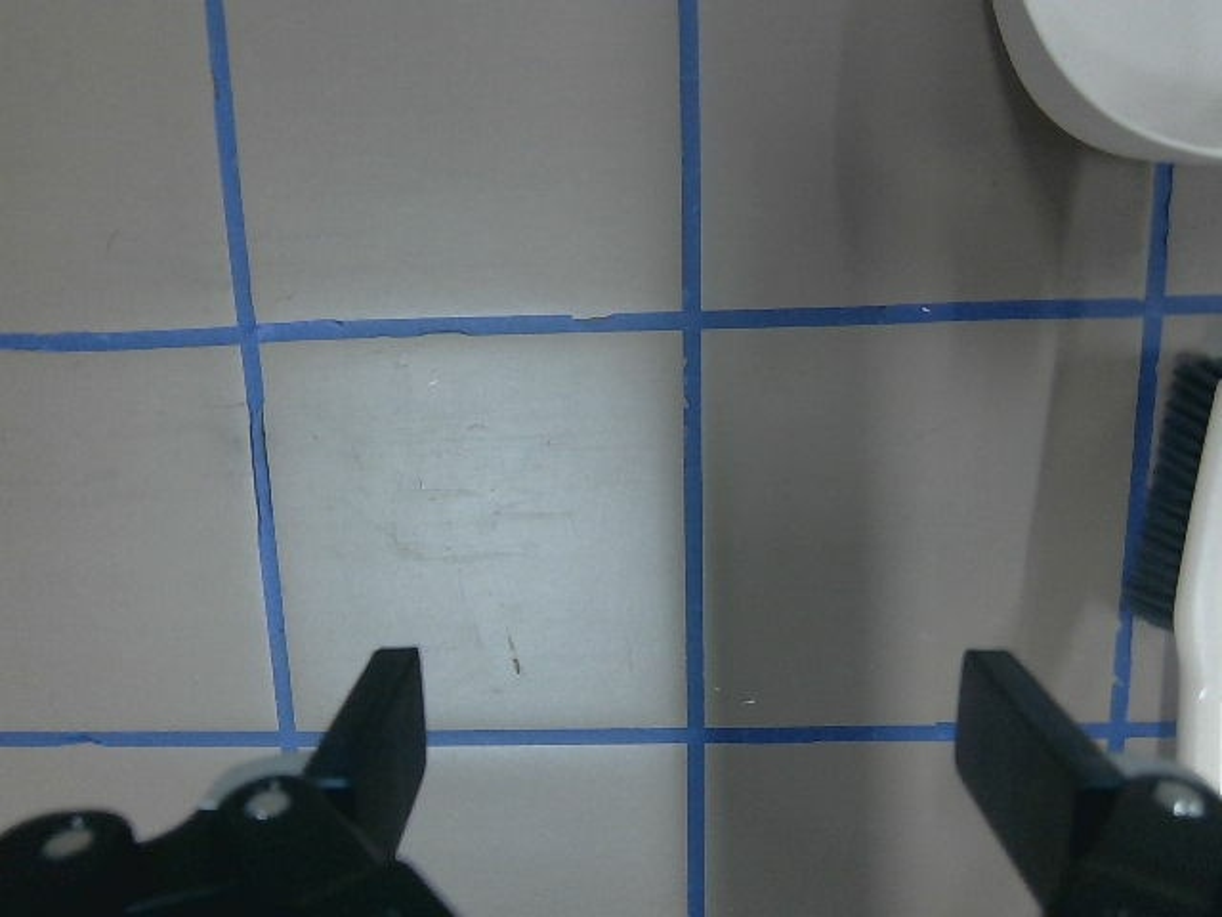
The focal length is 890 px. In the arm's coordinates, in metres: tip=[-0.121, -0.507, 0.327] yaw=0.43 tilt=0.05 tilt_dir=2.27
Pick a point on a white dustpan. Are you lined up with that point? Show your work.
White dustpan: pixel (1127, 71)
Spot straight below the gripper: (670, 430)
Offset right in the image: about 0.228 m
Offset up in the image: about 0.179 m
Image right, in the arm's axes = (cos(yaw), sin(yaw)) = (cos(0.43), sin(0.43)) = (0.909, 0.417)
Image up, in the arm's axes = (-sin(yaw), cos(yaw)) = (-0.417, 0.909)
Move = offset right * image right + offset up * image up = 0.228 * (0.909, 0.417) + 0.179 * (-0.417, 0.909) = (0.133, 0.258) m
Target = tip + move = (-0.121, -0.507) + (0.133, 0.258) = (0.012, -0.249) m
Distance to move = sqrt(0.133^2 + 0.258^2) = 0.290 m
Lined up (within 0.02 m)? 0.290 >= 0.02, so no
